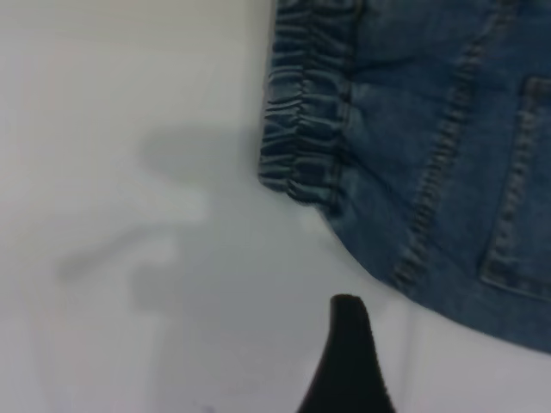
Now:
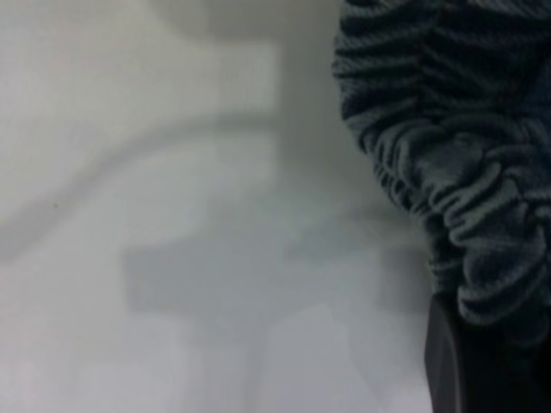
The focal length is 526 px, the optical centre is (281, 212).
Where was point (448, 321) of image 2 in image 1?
on the gripper
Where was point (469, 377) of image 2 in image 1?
on the gripper
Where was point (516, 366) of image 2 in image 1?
on the gripper
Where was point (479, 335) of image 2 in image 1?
on the gripper
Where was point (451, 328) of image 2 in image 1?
on the gripper
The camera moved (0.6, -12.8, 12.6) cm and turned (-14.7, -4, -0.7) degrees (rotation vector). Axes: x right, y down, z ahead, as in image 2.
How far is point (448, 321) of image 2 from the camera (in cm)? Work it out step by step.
Match in image 1: it moves with the camera, so can't triangulate
Estimated depth ≈ 11.3 cm
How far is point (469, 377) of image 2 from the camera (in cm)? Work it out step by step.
Match in image 1: it moves with the camera, so can't triangulate
Estimated depth ≈ 9.2 cm
